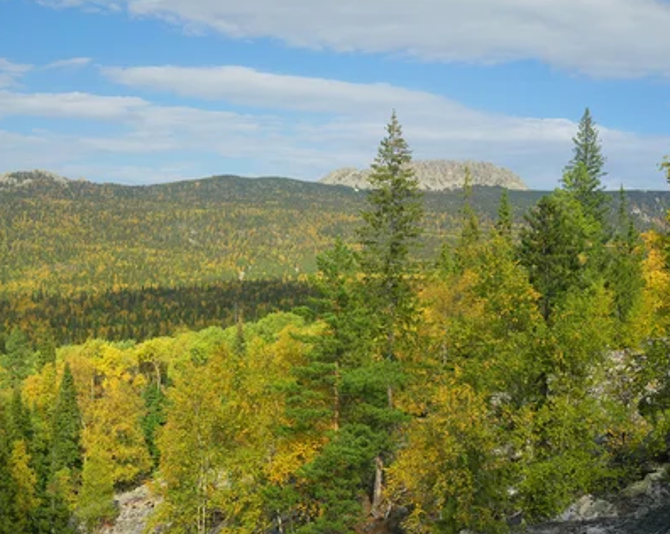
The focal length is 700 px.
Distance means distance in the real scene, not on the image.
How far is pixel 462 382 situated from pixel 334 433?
635cm

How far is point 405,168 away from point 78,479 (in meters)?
42.8

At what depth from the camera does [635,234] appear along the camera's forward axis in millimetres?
74662

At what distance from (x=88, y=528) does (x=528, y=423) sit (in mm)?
44571

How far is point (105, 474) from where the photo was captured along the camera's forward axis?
186ft

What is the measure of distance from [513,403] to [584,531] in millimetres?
9294

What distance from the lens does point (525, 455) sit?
2449 cm

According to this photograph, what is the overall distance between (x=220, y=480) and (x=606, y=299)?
29139 mm

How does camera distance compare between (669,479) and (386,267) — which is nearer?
(669,479)

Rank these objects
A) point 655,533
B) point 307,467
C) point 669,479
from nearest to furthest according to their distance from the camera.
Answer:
point 655,533 < point 669,479 < point 307,467

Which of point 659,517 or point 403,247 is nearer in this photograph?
point 659,517

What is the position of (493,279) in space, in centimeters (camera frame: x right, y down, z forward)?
(641, 54, 2894)

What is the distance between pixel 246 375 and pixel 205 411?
135 inches

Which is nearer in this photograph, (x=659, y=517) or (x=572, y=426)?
(x=659, y=517)

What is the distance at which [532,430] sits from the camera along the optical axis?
79.7 ft

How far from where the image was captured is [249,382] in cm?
4080

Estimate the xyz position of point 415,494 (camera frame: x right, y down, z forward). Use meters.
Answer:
(3.17, 9.03, 27.66)

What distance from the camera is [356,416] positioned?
1233 inches

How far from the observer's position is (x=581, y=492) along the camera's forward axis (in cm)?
2401

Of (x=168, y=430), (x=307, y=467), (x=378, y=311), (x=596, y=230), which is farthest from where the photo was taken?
(x=596, y=230)

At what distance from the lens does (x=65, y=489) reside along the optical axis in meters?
53.4

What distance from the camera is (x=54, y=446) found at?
57.5 metres

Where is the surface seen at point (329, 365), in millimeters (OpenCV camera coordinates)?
(-286, 4504, 31667)
